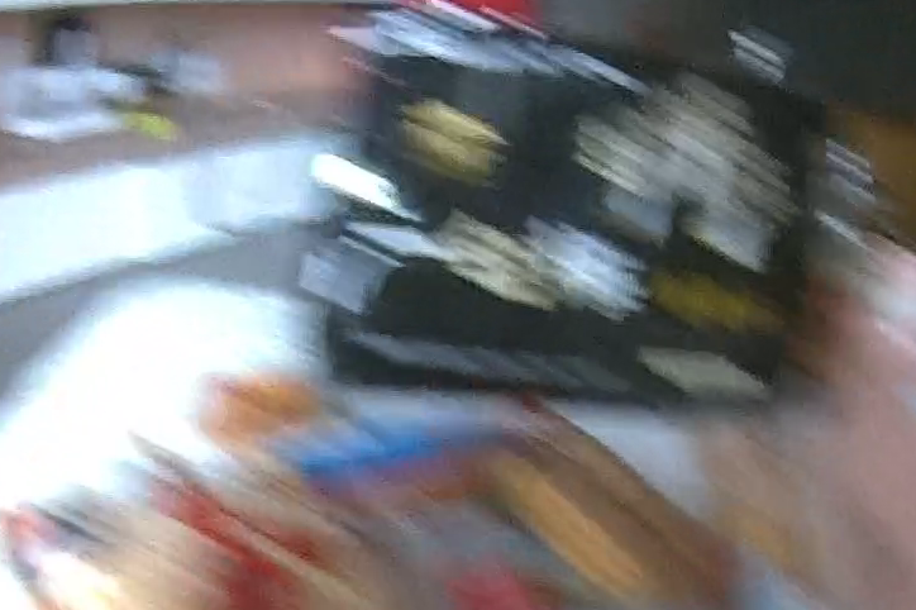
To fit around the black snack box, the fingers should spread 6.1 inches.
